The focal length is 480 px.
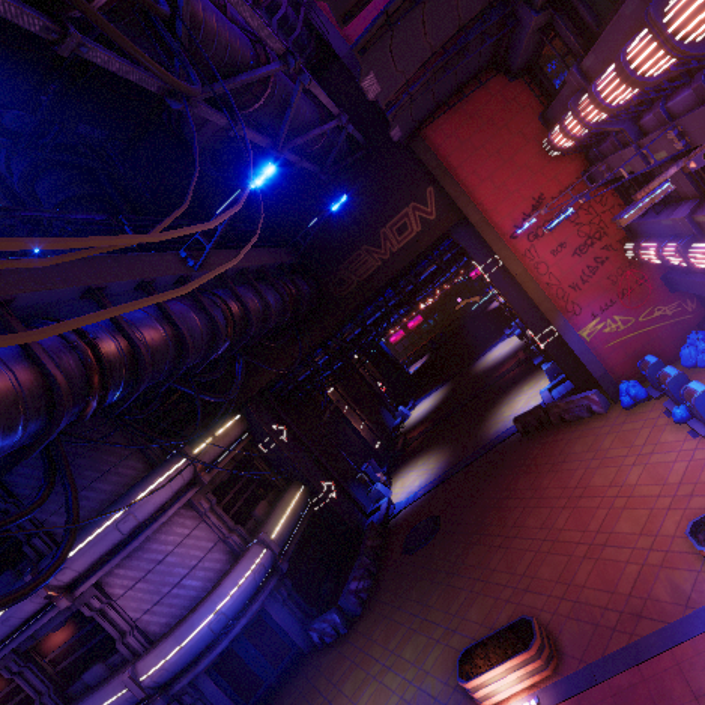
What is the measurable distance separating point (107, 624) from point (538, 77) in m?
23.9

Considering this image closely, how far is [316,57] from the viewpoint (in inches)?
735

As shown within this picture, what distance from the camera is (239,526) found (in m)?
19.7

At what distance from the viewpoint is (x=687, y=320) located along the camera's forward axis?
16854 mm

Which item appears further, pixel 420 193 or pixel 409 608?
pixel 420 193

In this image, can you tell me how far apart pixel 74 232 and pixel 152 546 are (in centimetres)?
1219

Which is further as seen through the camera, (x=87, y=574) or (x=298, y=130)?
(x=87, y=574)

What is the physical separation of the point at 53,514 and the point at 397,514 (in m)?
14.6

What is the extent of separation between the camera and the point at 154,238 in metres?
2.08

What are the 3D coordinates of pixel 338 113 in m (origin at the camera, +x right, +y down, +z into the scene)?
(-0.37, -7.35, 14.86)

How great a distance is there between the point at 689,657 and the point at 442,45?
46.9 ft

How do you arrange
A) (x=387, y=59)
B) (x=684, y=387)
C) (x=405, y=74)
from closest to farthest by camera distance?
(x=387, y=59)
(x=405, y=74)
(x=684, y=387)

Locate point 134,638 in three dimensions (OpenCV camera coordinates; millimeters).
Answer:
(-7469, 9877, 17066)

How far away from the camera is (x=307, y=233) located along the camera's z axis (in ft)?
69.4

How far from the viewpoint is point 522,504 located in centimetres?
1682

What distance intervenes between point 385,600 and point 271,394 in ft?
40.8

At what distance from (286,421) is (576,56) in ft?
65.5

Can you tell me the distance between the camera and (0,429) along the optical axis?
6.64 m

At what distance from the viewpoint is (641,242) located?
1522 cm

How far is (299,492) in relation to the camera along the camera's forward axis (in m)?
23.4

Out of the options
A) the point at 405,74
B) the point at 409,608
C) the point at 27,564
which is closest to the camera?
the point at 405,74

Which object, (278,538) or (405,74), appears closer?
(405,74)

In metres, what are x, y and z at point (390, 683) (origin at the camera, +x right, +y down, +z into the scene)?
(1.15, 9.74, 14.10)
